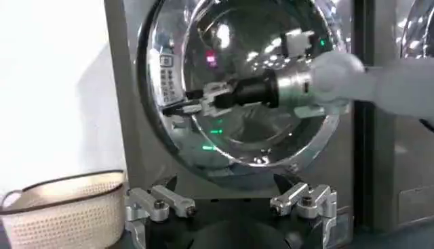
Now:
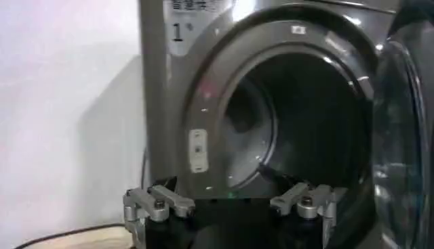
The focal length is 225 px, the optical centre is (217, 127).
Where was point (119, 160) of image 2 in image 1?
[118, 117]
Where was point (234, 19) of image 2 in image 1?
out of view
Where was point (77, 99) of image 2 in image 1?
[74, 62]
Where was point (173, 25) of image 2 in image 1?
out of view
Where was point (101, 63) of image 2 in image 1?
[93, 27]
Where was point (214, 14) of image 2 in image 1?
out of view
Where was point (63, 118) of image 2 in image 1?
[64, 80]
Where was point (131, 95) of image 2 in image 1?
hidden
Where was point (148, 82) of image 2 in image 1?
[112, 22]
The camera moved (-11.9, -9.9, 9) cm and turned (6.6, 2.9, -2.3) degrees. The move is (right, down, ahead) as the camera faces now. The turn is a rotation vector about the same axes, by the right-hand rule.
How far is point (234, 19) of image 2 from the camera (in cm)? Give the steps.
Match in image 1: out of view, so can't triangulate
Depth by eye ≈ 41.1 cm
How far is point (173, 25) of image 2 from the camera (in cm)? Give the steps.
Match in image 1: out of view, so can't triangulate
Depth by eye ≈ 38.1 cm
